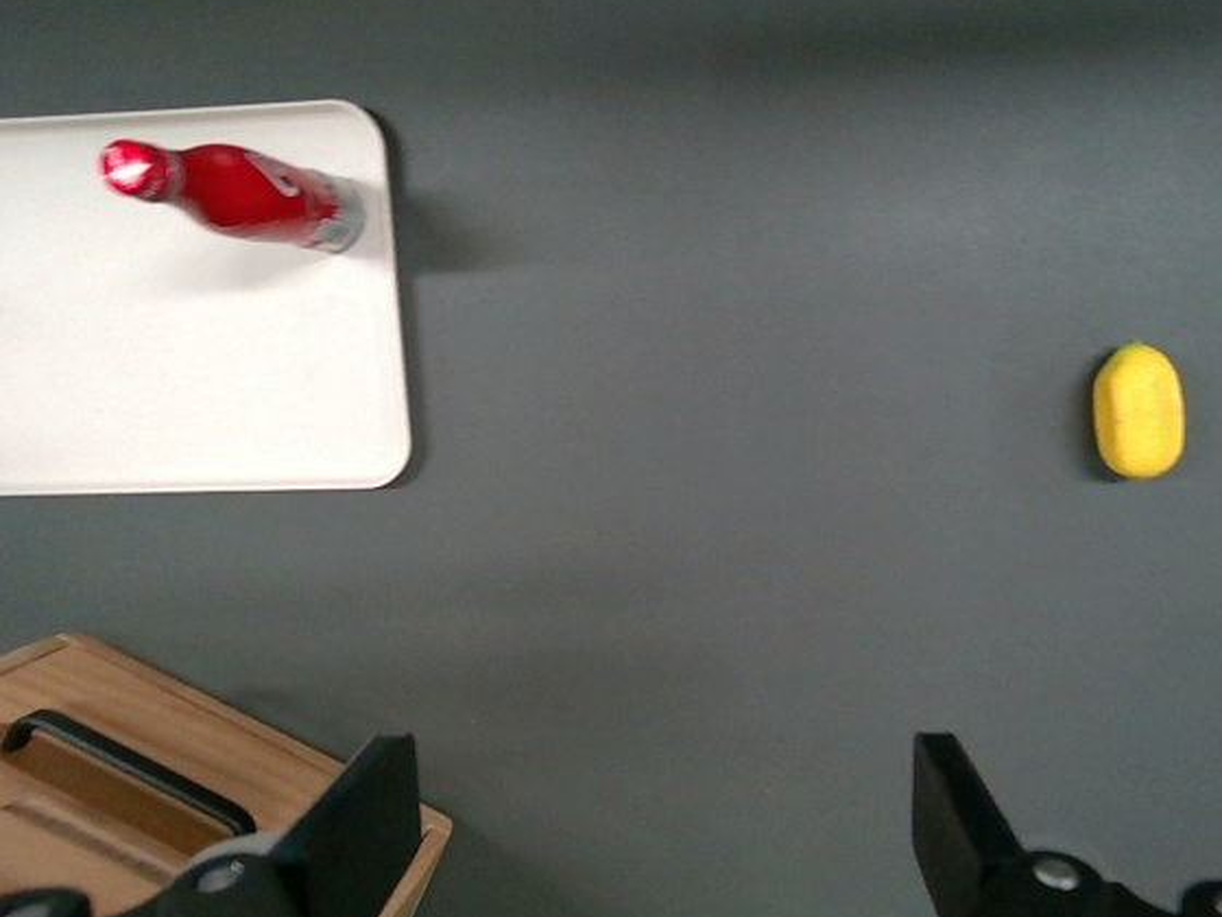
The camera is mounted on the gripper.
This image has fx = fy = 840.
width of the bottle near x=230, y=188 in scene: 5 cm
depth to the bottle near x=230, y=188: 45 cm
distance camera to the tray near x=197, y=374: 60 cm
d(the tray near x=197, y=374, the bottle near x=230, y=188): 21 cm
